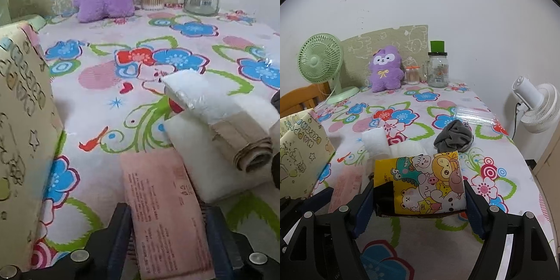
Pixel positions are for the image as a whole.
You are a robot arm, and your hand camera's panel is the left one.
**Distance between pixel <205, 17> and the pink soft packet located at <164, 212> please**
Approximately 45.1 cm.

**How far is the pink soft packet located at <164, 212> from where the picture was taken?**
Approximately 12.3 cm.

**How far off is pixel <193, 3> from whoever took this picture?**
Approximately 44.1 cm.

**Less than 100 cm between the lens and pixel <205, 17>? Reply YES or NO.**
YES.

